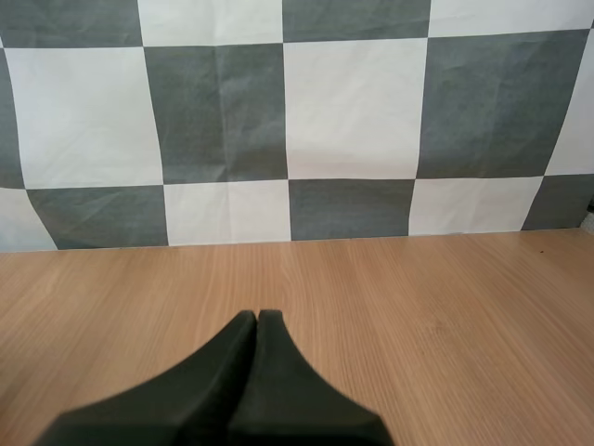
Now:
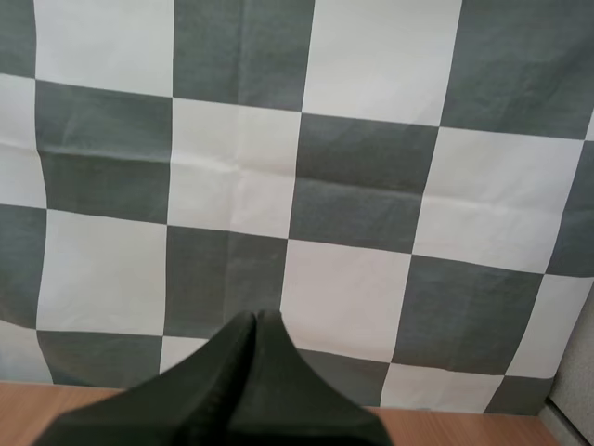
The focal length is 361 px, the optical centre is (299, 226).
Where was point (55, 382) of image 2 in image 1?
[58, 247]
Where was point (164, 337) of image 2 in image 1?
[165, 186]
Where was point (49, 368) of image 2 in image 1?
[49, 232]
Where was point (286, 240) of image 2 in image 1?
[281, 44]
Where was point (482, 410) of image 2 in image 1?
[519, 226]
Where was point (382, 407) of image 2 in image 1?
[411, 236]
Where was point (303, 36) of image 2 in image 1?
out of view
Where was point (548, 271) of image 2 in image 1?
[593, 25]
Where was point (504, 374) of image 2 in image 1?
[543, 175]
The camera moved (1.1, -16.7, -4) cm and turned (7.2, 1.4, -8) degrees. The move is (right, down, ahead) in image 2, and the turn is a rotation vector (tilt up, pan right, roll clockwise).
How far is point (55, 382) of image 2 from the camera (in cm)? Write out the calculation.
Same point in image 1: (58, 247)
Lens distortion: small
With the camera's turn undone = (58, 247) rotated by (-7.2, -1.4, 8) degrees = (39, 258)
Shift in y = 258 - 382 = -124 px
Pixels from centre = 258 - 226 = 32 px
Depth = (focal length * move down - pixels from centre * move ahead) / shift = (361 * (-16.7) - 32 * (-4)) / (-124) = (-6028.7 - (-128)) / (-124) = -5900.7 / (-124) = 47.6 cm
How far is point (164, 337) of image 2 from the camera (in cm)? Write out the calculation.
Same point in image 1: (165, 186)
Lens distortion: small
With the camera's turn undone = (165, 186) rotated by (-7.2, -1.4, 8) degrees = (160, 212)
Shift in y = 212 - 337 = -125 px
Pixels from centre = 212 - 226 = -14 px
Depth = (focal length * move down - pixels from centre * move ahead) / shift = (361 * (-16.7) - (-14) * (-4)) / (-125) = (-6028.7 - 56) / (-125) = -6084.7 / (-125) = 48.7 cm
